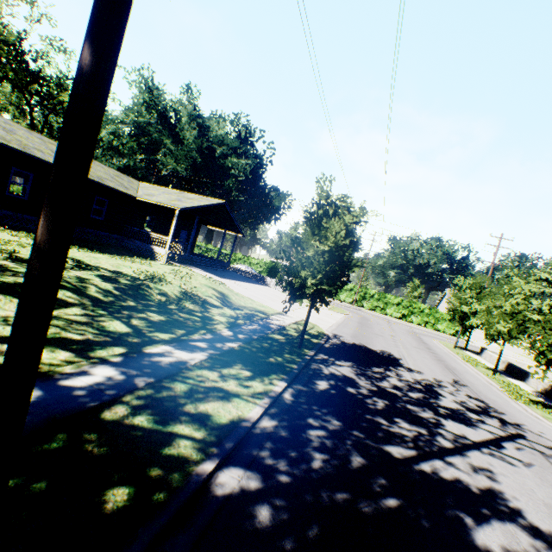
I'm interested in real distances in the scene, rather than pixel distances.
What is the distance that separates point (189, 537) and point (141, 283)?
10.7 m

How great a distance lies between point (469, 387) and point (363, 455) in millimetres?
10852

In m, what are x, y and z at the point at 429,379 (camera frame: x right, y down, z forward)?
(6.79, 4.59, 12.18)

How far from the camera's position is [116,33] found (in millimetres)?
2045

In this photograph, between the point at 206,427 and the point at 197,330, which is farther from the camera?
the point at 197,330

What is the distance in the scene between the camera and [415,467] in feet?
17.5

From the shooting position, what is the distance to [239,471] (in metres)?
4.01

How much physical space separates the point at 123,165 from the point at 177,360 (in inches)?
2896

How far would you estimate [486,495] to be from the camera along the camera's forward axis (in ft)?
16.7

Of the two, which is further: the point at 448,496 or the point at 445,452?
the point at 445,452

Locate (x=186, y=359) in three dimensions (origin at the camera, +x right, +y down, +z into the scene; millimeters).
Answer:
(-2248, 2096, 6949)

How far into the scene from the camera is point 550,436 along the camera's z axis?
929cm

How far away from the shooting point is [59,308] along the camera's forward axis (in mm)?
7715

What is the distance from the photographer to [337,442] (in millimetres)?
5410

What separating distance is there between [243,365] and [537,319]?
1399 centimetres

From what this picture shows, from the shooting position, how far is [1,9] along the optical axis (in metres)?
32.0

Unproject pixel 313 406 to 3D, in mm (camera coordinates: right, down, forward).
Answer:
(901, 3137, 6625)

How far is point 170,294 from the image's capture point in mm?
12734

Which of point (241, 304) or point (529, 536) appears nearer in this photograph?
point (529, 536)

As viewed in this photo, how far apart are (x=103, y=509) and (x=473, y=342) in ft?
161

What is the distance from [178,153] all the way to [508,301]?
220ft

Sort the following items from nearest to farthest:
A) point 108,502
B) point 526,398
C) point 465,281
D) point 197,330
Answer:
point 108,502
point 197,330
point 526,398
point 465,281

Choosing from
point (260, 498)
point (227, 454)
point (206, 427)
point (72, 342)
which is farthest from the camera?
point (72, 342)
